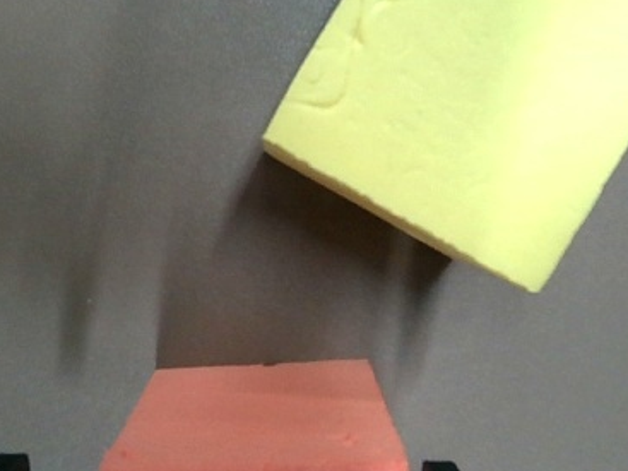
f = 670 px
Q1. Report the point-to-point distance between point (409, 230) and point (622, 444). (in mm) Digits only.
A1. 102

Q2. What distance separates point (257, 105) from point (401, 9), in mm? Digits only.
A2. 65

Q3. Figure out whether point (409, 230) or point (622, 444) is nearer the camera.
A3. point (409, 230)

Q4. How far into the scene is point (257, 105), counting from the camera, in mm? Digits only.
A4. 178

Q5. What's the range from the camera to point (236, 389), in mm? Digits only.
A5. 165

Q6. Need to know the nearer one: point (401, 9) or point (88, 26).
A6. point (401, 9)

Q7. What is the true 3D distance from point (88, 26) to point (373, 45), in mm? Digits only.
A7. 90

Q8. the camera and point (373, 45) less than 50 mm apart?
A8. no

